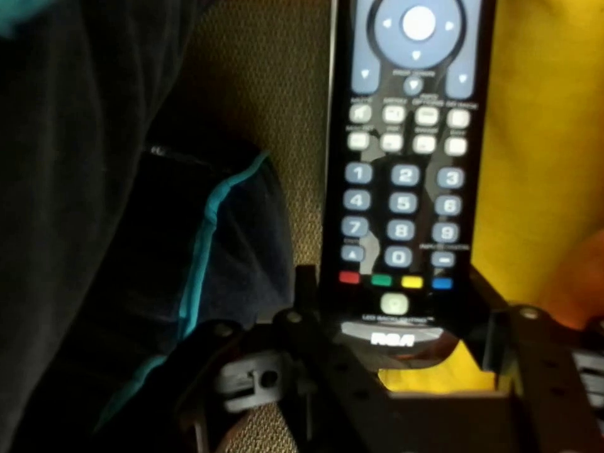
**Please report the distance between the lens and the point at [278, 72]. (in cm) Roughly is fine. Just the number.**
24

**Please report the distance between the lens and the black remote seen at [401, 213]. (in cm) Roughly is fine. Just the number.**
15

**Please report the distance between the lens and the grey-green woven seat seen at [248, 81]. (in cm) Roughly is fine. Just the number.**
25

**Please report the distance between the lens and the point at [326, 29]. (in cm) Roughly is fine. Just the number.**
23

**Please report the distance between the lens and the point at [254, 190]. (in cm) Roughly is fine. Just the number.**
21

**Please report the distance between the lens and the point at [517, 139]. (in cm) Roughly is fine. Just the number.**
18

